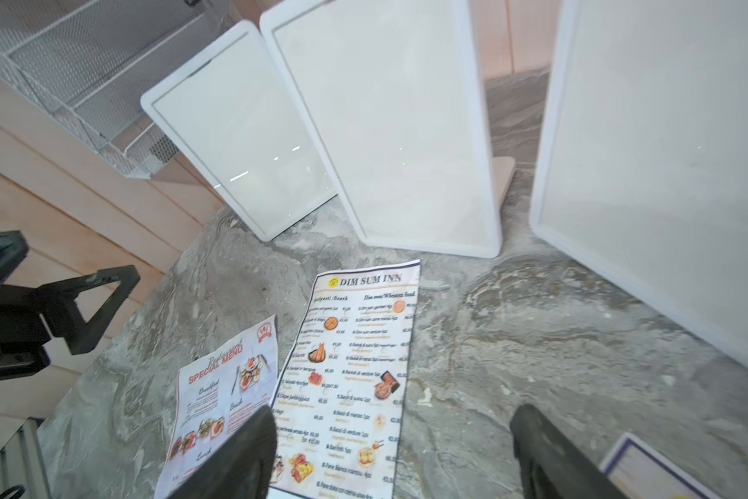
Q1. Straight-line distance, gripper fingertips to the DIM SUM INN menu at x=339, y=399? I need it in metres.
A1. about 0.187 metres

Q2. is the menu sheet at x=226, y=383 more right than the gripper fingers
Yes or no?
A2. no

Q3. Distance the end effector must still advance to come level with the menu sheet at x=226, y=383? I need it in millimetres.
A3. about 172 millimetres

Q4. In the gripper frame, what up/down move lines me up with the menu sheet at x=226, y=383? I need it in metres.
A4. down 0.182 metres

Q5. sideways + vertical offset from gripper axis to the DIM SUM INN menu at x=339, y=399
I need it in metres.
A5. left 0.055 metres, down 0.136 metres

